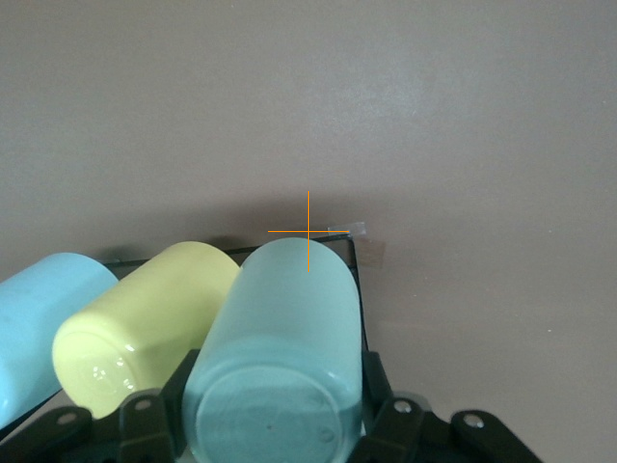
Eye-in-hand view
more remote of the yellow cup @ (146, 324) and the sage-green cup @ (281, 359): the yellow cup
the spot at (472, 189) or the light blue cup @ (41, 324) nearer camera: the light blue cup @ (41, 324)
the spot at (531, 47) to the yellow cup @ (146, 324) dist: 0.315 m
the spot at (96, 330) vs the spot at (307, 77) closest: the spot at (96, 330)
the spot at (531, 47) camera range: 0.272 m
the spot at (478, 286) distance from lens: 0.312 m
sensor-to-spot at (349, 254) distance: 0.310 m
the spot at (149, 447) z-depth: 0.090 m
